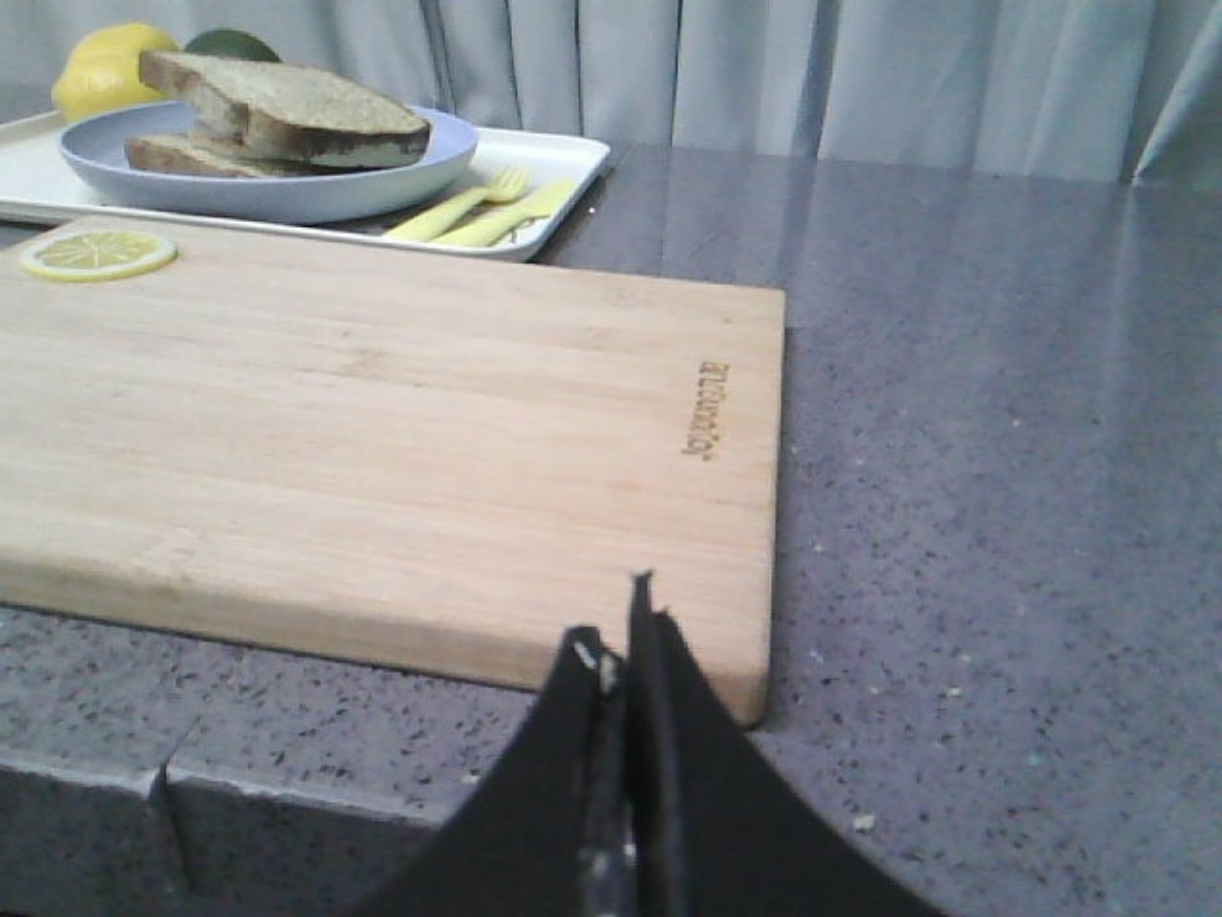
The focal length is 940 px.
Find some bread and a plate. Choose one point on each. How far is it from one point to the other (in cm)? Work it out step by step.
Bread: pixel (291, 113), depth ≈ 48.4 cm
Plate: pixel (222, 195), depth ≈ 45.7 cm
Difference across the image ≈ 5.4 cm
Depth difference = 48.4 - 45.7 = 2.7 cm
Total distance = √(difference across the image² + depth difference²) = √(5.4² + 2.7²) = 6.0 cm
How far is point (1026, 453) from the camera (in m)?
0.331
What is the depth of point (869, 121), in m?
0.723
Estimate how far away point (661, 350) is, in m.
0.350
